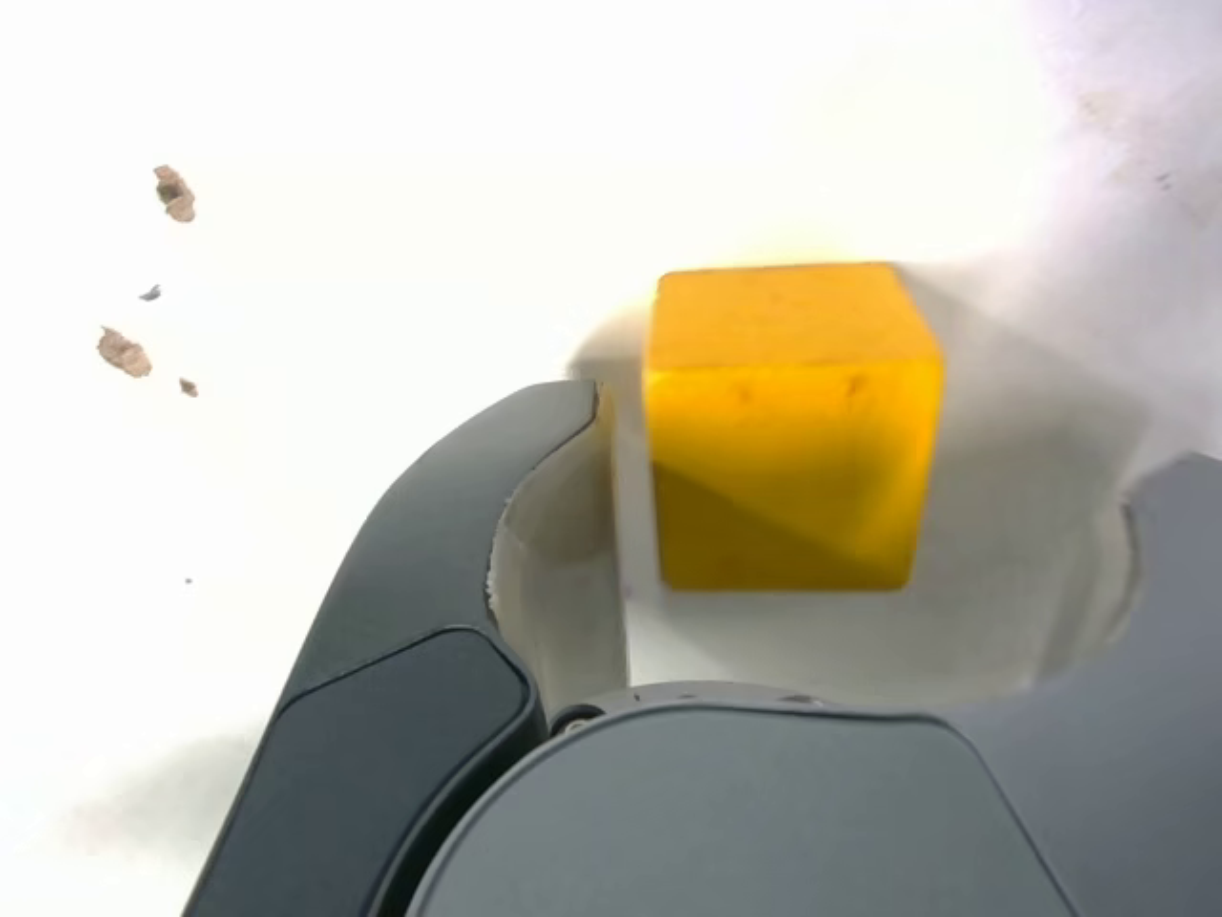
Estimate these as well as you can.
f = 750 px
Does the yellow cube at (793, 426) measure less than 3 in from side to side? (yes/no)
Yes.
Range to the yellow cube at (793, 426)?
Approximately 0.099 m.
